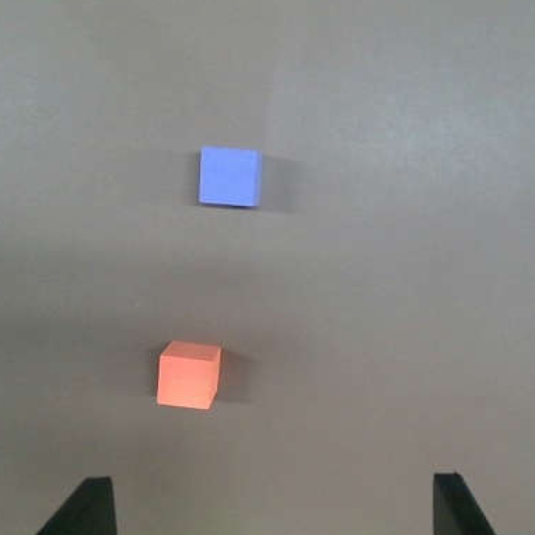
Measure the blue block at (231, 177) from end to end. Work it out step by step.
True size ≈ 6.4 cm
Opposite edges: (201, 175), (260, 179)
Size in pixels = √((260 − 201)² + (179 − 175)²) = 59 px
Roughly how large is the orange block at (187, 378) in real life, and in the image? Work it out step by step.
True size ≈ 7.7 cm
Opposite edges: (184, 407), (191, 343)
Size in pixels = √((191 − 184)² + (407 − 343)²) = 64 px
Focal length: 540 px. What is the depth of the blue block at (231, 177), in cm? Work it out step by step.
Distance = focal length × true size / size in pixels = 540 × 6.4 / 59 = 58.6 cm
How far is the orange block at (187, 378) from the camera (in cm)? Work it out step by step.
Distance = focal length × true size / size in pixels = 540 × 7.7 / 64 = 65.0 cm
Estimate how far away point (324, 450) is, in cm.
70.6
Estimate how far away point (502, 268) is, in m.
0.654
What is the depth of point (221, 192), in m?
0.590
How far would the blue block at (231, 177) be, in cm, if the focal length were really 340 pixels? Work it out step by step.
Distance = focal length × true size / size in pixels = 340 × 6.4 / 59 = 36.9 cm
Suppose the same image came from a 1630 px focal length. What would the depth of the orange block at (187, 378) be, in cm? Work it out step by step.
Distance = focal length × true size / size in pixels = 1630 × 7.7 / 64 = 196.1 cm
